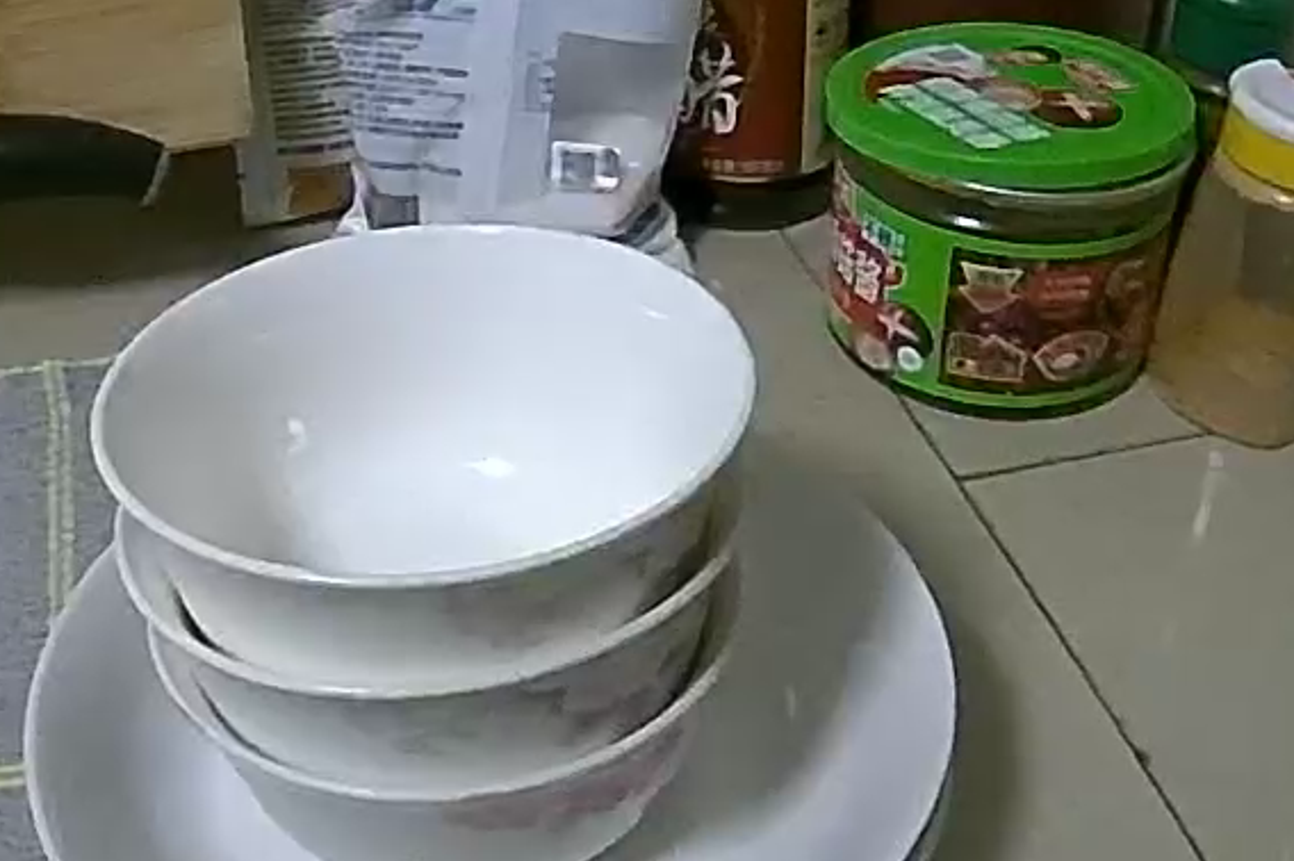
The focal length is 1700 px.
1. Would the NumPy slice img[:, :img.shape[1] // 2] include the part of the white bowl located at (427, 454)?
[A] yes [B] no
A
2. Poking the white bowl located at (427, 454) so it moves toward the image's vertical centre line: right or left side?
[A] right [B] left
B
